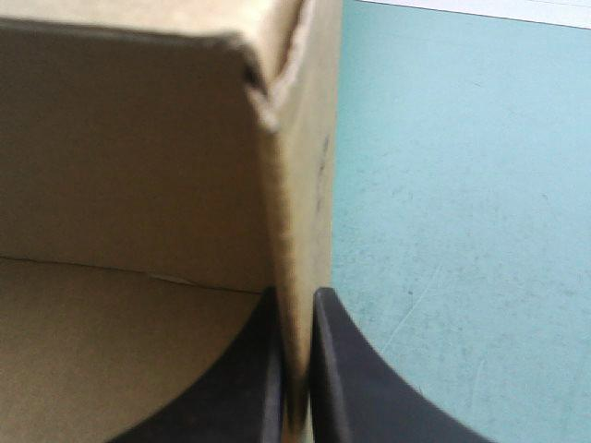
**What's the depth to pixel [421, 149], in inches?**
12.9in

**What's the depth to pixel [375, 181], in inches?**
12.2in

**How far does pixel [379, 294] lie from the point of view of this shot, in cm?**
25.8cm

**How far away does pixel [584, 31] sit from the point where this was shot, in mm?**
413mm

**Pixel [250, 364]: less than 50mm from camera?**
no

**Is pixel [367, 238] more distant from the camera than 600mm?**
no

